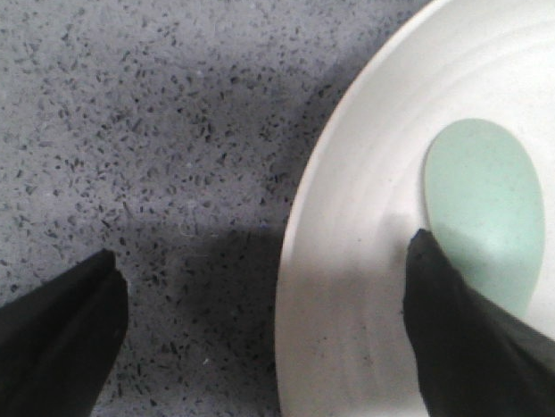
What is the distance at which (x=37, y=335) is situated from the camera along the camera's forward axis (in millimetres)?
71

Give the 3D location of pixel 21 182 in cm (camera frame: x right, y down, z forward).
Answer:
(-8.2, -0.8, 14.2)

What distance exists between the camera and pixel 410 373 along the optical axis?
14.6cm

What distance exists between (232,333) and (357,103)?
0.268 ft

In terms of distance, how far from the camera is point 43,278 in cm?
14.1

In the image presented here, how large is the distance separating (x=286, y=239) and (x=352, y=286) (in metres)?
0.036

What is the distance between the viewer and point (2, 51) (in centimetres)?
14.3

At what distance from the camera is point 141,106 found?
5.70 inches

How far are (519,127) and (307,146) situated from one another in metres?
0.073

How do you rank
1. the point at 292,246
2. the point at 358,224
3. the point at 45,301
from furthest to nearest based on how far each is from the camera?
the point at 358,224 > the point at 292,246 > the point at 45,301

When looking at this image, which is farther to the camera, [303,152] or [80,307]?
[303,152]

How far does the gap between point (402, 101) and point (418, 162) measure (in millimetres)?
22

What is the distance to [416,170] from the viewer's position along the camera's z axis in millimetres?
145

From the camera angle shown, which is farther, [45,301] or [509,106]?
[509,106]

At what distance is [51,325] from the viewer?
75 mm

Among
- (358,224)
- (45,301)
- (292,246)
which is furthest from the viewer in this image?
(358,224)

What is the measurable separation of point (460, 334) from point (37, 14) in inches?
6.17

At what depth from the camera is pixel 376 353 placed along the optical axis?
0.146 metres

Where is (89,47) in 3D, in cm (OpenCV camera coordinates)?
(-6.3, -5.4, 14.5)

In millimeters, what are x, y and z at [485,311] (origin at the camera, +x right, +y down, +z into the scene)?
(38, 19, 82)

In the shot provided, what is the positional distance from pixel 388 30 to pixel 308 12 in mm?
29

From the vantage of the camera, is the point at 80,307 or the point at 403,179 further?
the point at 403,179

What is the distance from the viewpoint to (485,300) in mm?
86
